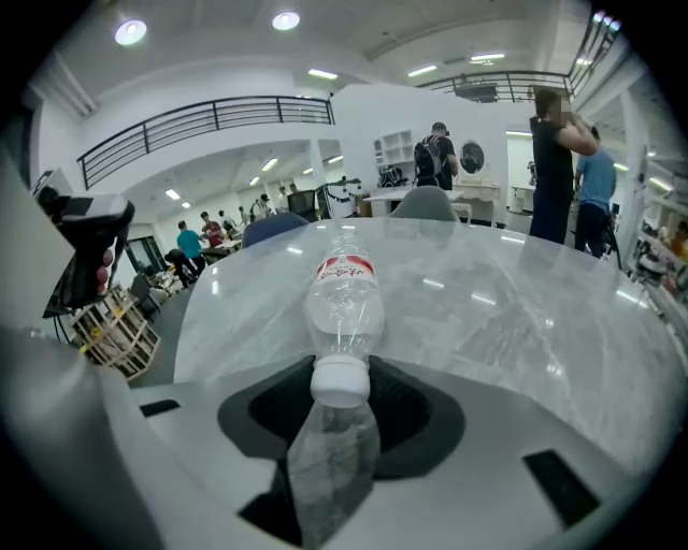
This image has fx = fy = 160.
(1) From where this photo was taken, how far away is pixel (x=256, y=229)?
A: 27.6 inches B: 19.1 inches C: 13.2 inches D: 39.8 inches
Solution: A: 27.6 inches
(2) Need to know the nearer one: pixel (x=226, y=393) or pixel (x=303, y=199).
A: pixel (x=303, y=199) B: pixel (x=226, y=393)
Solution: B: pixel (x=226, y=393)
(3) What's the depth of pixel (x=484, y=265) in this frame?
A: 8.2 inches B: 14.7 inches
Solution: A: 8.2 inches
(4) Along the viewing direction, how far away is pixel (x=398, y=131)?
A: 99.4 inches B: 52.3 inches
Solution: A: 99.4 inches
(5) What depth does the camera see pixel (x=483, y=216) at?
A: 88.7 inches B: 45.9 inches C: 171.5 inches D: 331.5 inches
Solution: A: 88.7 inches
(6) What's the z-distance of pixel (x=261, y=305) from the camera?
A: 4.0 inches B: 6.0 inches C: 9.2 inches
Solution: C: 9.2 inches
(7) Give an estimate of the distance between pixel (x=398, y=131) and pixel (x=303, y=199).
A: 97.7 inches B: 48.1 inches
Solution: A: 97.7 inches
